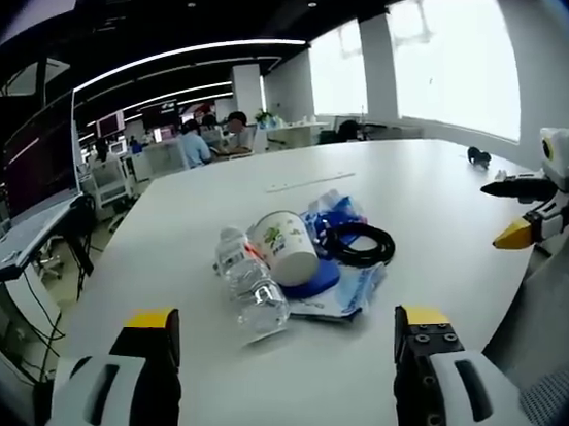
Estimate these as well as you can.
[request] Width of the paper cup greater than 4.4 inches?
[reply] No
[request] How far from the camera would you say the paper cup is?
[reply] 9.4 inches
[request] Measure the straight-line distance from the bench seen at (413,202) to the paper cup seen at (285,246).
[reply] 15.0 inches
